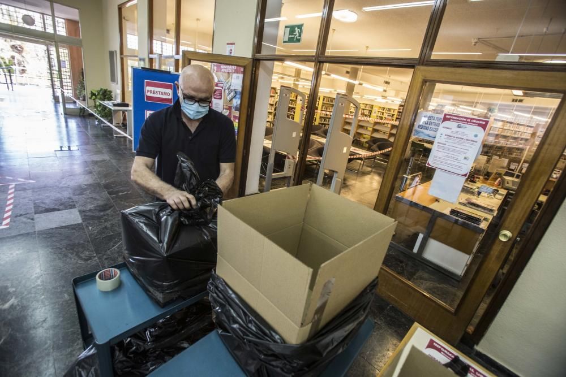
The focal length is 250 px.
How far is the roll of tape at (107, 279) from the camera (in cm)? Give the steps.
Edges: (95, 279), (120, 279)
True span ≈ 10.3 cm
Apparent span = 120 − 95 = 25 px
Depth = focal length × true span ÷ apparent span = 250 × 10.3 ÷ 25 = 103.0 cm
